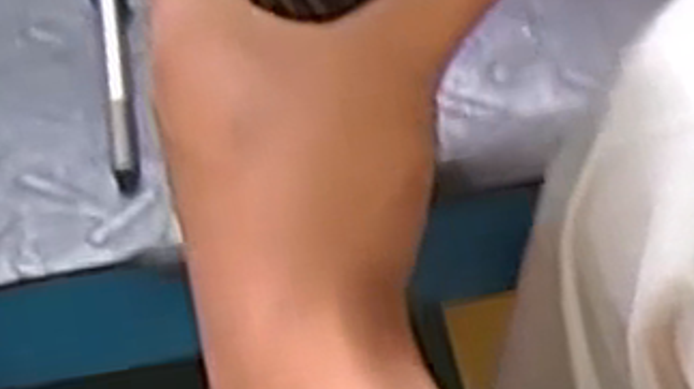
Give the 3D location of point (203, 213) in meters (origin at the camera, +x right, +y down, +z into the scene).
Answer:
(-0.033, 0.004, 0.364)

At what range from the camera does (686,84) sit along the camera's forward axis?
0.321 meters

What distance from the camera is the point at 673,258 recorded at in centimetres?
30.9

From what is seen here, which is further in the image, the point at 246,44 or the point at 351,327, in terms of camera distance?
the point at 246,44

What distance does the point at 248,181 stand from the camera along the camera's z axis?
0.356 m

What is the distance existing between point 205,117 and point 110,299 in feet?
0.252

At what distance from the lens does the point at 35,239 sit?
1.416 ft

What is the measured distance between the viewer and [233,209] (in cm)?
35.7

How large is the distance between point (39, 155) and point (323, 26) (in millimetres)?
129

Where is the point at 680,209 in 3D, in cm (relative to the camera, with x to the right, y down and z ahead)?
(6.7, 0.3, 31.1)

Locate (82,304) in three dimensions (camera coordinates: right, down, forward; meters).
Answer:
(-0.069, 0.029, 0.424)

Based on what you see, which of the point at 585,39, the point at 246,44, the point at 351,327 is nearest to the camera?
the point at 351,327

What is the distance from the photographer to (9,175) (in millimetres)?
457

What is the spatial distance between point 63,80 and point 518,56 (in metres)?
0.141

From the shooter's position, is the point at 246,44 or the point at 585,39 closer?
the point at 246,44

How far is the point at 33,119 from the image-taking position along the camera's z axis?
18.69 inches

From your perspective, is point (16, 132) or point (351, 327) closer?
point (351, 327)

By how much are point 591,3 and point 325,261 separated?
0.178 m

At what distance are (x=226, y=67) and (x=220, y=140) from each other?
0.018 meters

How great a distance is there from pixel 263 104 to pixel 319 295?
0.051 metres

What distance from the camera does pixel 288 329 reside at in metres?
0.332

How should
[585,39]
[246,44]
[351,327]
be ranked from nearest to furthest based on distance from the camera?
[351,327] → [246,44] → [585,39]

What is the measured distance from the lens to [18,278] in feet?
1.380
